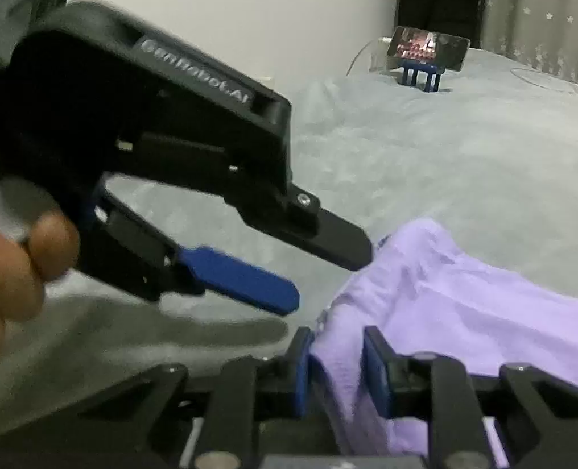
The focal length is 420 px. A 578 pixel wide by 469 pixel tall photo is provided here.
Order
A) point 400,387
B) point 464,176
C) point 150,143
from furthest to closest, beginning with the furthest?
1. point 464,176
2. point 150,143
3. point 400,387

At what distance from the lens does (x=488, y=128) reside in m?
0.528

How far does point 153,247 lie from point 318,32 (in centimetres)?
163.9

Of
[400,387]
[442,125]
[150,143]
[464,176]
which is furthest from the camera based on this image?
[442,125]

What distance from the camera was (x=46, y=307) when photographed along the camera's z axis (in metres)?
0.201

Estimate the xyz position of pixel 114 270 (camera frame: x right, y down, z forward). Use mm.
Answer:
(-78, 15, 177)

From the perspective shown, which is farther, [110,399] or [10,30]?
[10,30]

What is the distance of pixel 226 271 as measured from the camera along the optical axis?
7.24 inches

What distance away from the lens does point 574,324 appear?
155mm

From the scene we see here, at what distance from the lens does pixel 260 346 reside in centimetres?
19.1

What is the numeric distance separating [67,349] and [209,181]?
0.119 metres

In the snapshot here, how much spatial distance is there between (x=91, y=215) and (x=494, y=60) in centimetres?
134.0

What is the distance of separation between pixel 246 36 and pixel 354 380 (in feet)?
4.504

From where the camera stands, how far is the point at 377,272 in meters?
0.173

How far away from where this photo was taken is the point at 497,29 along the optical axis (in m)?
1.895

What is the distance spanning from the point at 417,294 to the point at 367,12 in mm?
1985

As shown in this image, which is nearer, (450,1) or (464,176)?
(464,176)

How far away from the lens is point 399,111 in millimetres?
565

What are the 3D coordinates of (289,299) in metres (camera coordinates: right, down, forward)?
(0.000, 0.030, 0.192)

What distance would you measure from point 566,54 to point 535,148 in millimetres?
1859

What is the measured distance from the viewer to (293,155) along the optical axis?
15.44 inches

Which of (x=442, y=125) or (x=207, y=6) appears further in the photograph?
(x=207, y=6)

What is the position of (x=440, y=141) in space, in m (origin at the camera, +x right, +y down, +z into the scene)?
(0.175, -0.110, 0.464)
